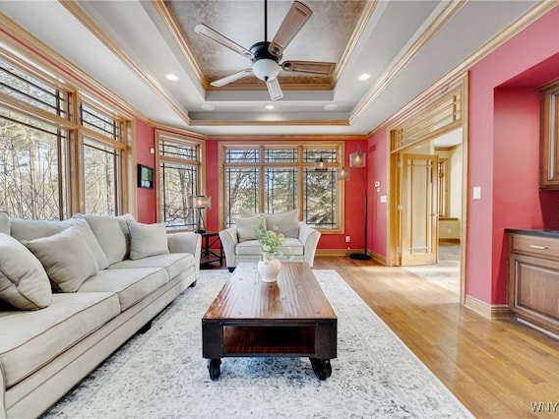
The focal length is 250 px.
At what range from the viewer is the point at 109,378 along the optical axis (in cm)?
161

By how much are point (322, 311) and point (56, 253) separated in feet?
6.33

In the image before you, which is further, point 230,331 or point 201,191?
point 201,191

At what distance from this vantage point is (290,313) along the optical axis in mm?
1619

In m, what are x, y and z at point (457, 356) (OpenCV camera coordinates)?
(1.30, 1.08, 1.89)

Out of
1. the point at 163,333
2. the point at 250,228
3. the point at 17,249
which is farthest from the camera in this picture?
the point at 250,228

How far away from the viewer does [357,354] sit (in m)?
1.89

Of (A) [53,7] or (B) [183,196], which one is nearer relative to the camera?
(A) [53,7]

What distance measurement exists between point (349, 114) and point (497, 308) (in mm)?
3651

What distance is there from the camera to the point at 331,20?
267 centimetres

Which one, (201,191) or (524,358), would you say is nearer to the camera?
(524,358)

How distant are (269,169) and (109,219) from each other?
11.2 feet

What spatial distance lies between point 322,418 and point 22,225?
8.01 feet

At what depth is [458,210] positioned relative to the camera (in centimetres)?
742

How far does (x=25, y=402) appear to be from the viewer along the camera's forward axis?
1147mm

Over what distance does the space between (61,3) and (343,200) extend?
4.96m

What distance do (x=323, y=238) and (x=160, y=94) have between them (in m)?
4.03

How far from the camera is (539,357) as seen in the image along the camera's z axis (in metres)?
1.89

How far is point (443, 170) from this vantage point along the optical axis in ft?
24.5

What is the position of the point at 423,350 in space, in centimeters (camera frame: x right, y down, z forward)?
(110, 108, 196)

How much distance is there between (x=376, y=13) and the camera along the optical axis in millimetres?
2356

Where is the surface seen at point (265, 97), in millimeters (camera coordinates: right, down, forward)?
(-244, -1848, 4198)

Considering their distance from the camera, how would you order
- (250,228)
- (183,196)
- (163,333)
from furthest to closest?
(183,196) → (250,228) → (163,333)
